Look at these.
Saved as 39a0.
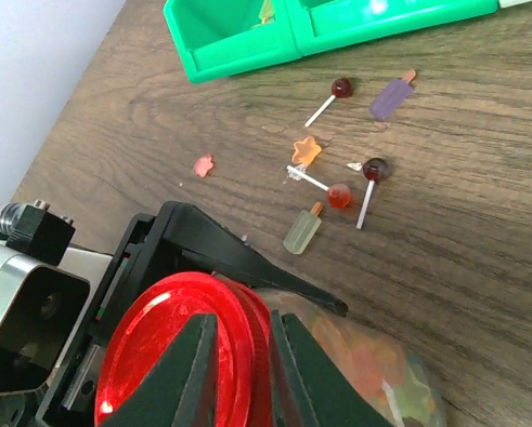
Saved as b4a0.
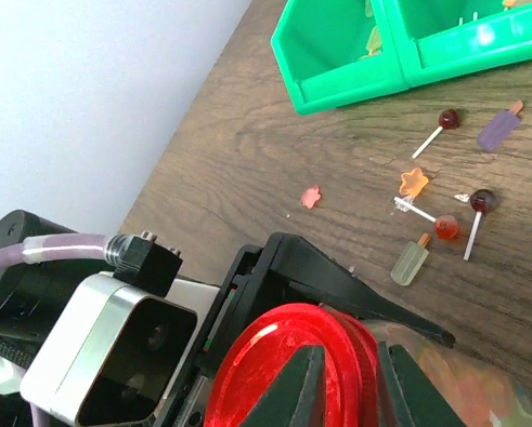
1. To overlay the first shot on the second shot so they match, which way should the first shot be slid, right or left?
right
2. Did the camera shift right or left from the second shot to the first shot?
right
